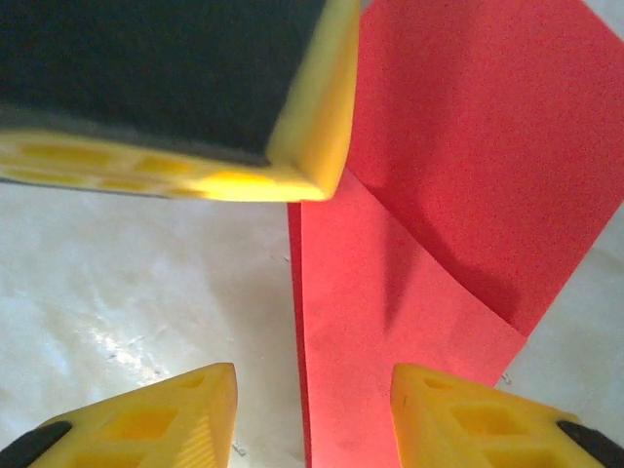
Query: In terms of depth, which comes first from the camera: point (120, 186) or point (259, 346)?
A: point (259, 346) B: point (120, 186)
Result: B
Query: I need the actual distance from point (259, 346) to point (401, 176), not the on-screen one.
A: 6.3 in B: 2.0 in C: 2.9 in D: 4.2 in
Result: C
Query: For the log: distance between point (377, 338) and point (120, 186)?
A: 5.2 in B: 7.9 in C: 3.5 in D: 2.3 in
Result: C
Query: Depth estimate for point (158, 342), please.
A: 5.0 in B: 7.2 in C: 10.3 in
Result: A
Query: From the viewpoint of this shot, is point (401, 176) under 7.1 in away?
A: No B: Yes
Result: B
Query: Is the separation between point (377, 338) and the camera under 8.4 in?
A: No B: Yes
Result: B
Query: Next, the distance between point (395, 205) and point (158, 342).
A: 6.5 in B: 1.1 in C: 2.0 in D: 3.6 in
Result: D
